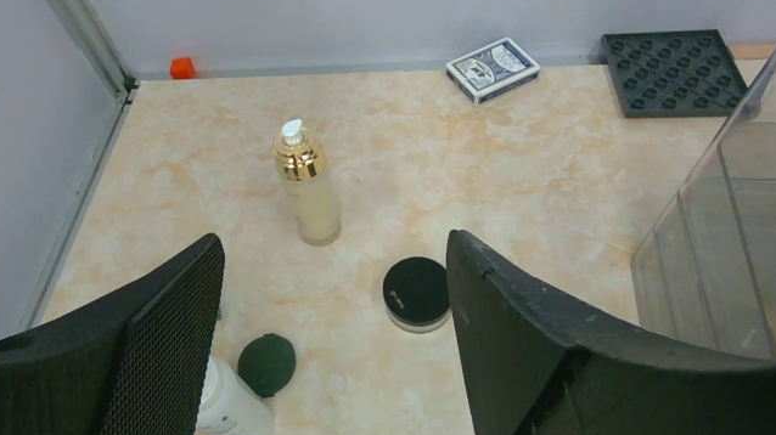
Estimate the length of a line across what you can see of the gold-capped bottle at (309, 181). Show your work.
Real size ≈ 4.0 cm
Opposite edges: (286, 190), (329, 175)
Size in the image = √((329 − 286)² + (190 − 175)²) = 46 px
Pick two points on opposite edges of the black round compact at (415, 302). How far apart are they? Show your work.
Real size ≈ 6.4 cm
Opposite edges: (411, 258), (419, 332)
Size in the image = √((419 − 411)² + (332 − 258)²) = 74 px
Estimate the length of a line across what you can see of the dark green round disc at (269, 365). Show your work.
Real size ≈ 4.9 cm
Opposite edges: (248, 344), (287, 383)
Size in the image = √((287 − 248)² + (383 − 344)²) = 55 px
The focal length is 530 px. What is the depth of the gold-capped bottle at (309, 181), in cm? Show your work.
Depth = focal length × real size ÷ size in the image = 530 × 4.0 ÷ 46 = 46.1 cm
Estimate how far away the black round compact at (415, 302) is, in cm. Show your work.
Depth = focal length × real size ÷ size in the image = 530 × 6.4 ÷ 74 = 45.8 cm
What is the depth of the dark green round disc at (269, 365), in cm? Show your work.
Depth = focal length × real size ÷ size in the image = 530 × 4.9 ÷ 55 = 47.2 cm
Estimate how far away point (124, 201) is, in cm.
59.5
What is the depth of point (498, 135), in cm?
58.0
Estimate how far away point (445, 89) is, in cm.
63.3
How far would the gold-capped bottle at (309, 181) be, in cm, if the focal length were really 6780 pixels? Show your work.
Depth = focal length × real size ÷ size in the image = 6780 × 4.0 ÷ 46 = 589.6 cm
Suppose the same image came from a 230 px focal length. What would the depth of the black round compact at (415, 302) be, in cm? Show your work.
Depth = focal length × real size ÷ size in the image = 230 × 6.4 ÷ 74 = 19.9 cm
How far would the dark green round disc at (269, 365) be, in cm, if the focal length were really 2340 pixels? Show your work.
Depth = focal length × real size ÷ size in the image = 2340 × 4.9 ÷ 55 = 208.5 cm
